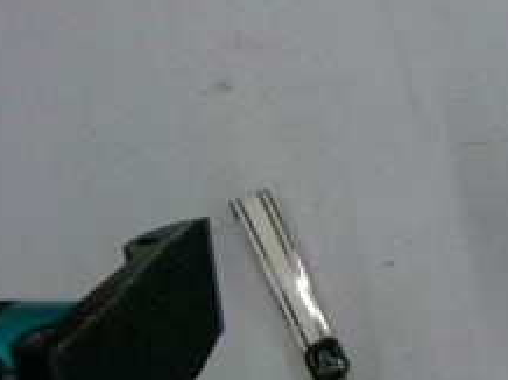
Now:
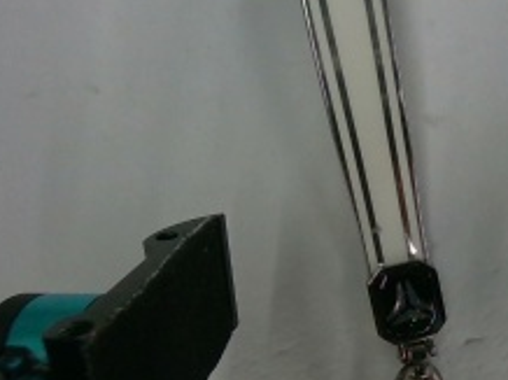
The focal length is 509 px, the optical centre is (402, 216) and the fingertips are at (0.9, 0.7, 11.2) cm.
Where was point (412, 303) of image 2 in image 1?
[329, 361]
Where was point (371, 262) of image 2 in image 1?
[301, 347]
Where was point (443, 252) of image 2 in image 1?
[341, 334]
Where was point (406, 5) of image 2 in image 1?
[290, 217]
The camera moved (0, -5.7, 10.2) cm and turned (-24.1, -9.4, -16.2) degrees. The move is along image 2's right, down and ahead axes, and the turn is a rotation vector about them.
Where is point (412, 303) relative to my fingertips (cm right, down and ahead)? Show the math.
Same point in image 1: (329, 361)
Lens distortion: small
Corrected for the turn = (329, 361) rotated by (24.1, 9.4, 16.2) degrees = (408, 131)
Disparity in y = 131 - 303 = -172 px
Pixels from centre = 131 - 216 = -85 px
Depth = (focal length * move down - pixels from centre * move ahead) / disparity = (509 * (-5.7) - (-85) * 10.2) / (-172) = (-2901.3 - (-867)) / (-172) = -2034.3 / (-172) = 11.8 cm
Right of the camera = (x - centre x) * depth / focal length = (412 - 402) * 11.8 / 509 = 0.2 cm
Down from the camera = (y - centre y) * depth / focal length = (303 - 216) * 11.8 / 509 = 2.0 cm
Offset = (right, down, depth) - fingertips = (0.2, 2.0, 11.8) - (0.9, 0.7, 11.2) = (-0.7, 1.3, 0.6) cm
Between the fingers? maybe
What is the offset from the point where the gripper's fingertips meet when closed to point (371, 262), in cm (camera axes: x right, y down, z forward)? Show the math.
Same point in image 1: (301, 347)
Lens distortion: small
Corrected for the turn = (301, 347) rotated by (24.1, 9.4, 16.2) degrees = (385, 110)
Disparity in y = 110 - 262 = -152 px
Pixels from centre = 110 - 216 = -106 px
Depth = (focal length * move down - pixels from centre * move ahead) / disparity = (509 * (-5.7) - (-106) * 10.2) / (-152) = (-2901.3 - (-1081.2)) / (-152) = -1820.1 / (-152) = 12.0 cm
Right of the camera = (x - centre x) * depth / focal length = (371 - 402) * 12.0 / 509 = -0.7 cm
Down from the camera = (y - centre y) * depth / focal length = (262 - 216) * 12.0 / 509 = 1.1 cm
Offset = (right, down, depth) - fingertips = (-0.7, 1.1, 12.0) - (0.9, 0.7, 11.2) = (-1.6, 0.4, 0.8) cm
Between the fingers? maybe
